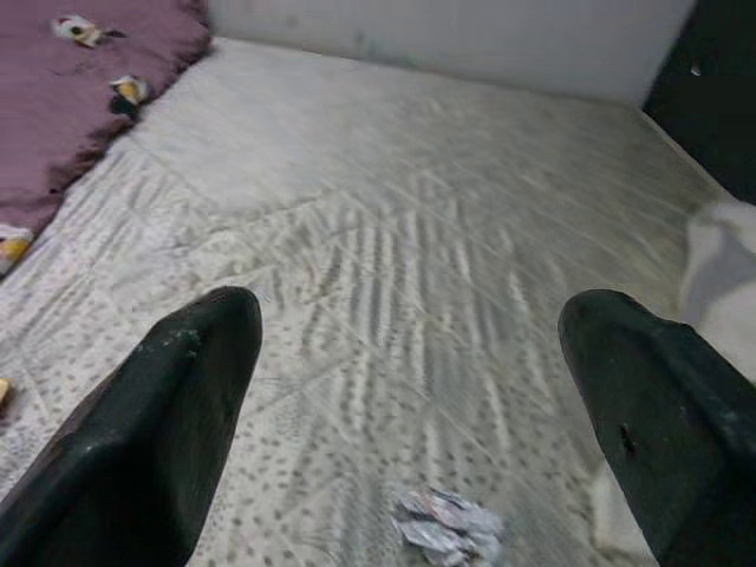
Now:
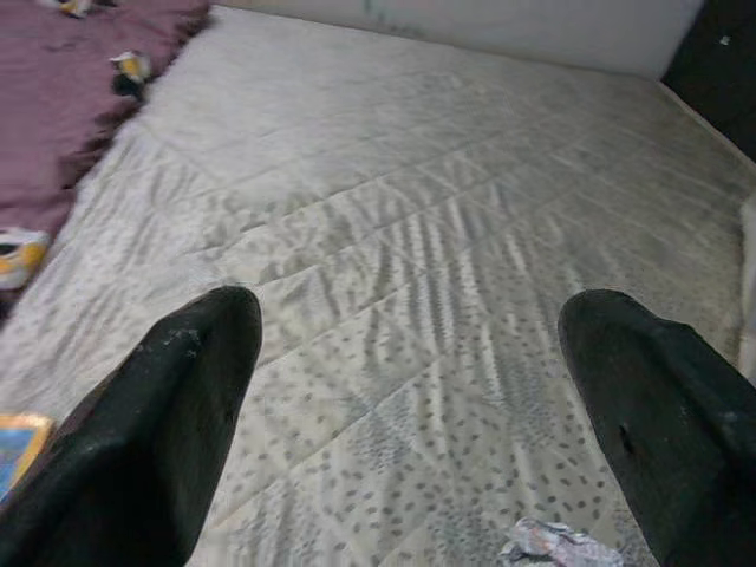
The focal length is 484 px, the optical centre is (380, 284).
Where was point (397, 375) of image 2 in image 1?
[328, 361]
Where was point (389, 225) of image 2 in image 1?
[345, 232]
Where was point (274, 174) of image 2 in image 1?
[246, 185]
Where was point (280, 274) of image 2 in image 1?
[237, 272]
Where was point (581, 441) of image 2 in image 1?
[494, 425]
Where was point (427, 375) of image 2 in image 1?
[355, 362]
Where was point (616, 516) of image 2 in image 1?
[512, 492]
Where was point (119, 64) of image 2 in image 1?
[118, 87]
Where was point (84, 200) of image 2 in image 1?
[70, 203]
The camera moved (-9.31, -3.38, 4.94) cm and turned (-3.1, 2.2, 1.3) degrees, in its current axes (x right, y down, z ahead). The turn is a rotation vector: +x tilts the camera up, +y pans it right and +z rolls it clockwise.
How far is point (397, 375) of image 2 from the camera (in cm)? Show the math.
Same point in image 1: (328, 361)
Lens distortion: small
With the camera's turn undone = (328, 361) rotated by (3.1, -2.2, -1.3) degrees = (311, 336)
Parallax in x = 311 - 397 = -86 px
Pixels from centre = 311 - 380 = -69 px
Depth = (focal length * move right - pixels from centre * move ahead) / parallax = (484 * (-9.31) - (-69) * 4.94) / (-86) = (-4506.04 - (-340.86)) / (-86) = -4165.18 / (-86) = 48.4 cm
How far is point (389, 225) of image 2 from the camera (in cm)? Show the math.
Same point in image 1: (345, 232)
Lens distortion: small
With the camera's turn undone = (345, 232) rotated by (3.1, -2.2, -1.3) degrees = (324, 206)
Parallax in x = 324 - 389 = -65 px
Pixels from centre = 324 - 380 = -56 px
Depth = (focal length * move right - pixels from centre * move ahead) / parallax = (484 * (-9.31) - (-56) * 4.94) / (-65) = (-4506.04 - (-276.64)) / (-65) = -4229.4 / (-65) = 65.1 cm
